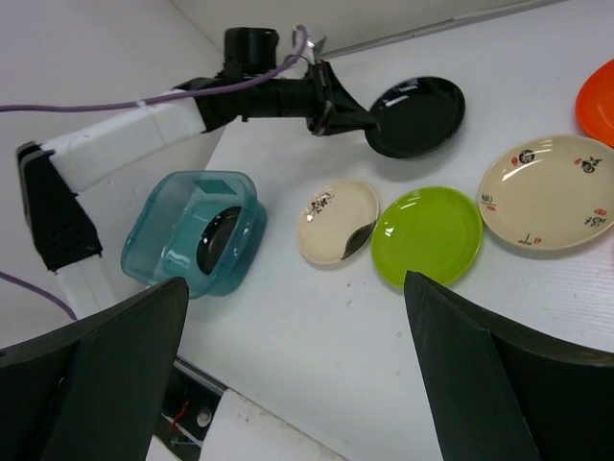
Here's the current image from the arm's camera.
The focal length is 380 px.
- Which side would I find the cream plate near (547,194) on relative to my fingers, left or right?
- Right
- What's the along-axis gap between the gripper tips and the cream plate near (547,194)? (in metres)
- ~0.237 meters
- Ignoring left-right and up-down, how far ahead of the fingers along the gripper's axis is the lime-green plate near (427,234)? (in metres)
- ~0.243 meters
